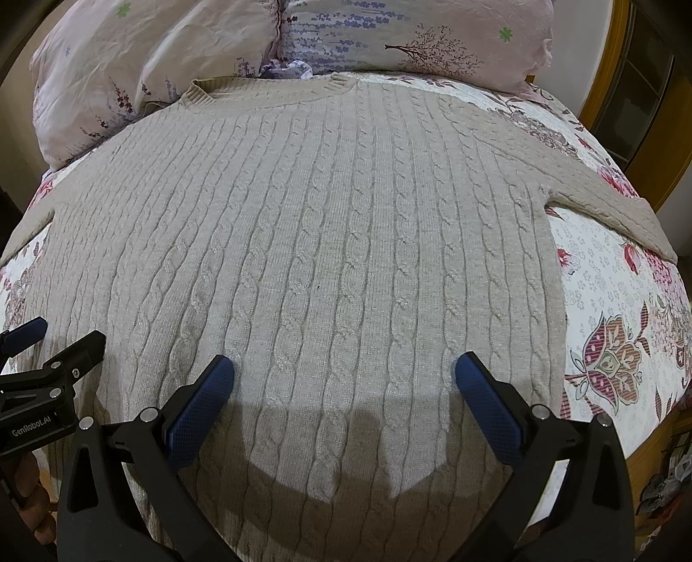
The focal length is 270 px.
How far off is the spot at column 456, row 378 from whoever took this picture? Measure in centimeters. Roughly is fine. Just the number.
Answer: 10
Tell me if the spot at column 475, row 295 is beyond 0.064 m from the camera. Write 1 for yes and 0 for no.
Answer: 1
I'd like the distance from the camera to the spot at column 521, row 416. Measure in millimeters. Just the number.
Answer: 60
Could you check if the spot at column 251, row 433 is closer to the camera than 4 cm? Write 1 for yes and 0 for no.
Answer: 0
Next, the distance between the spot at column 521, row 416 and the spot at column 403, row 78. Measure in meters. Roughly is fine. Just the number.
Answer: 0.38
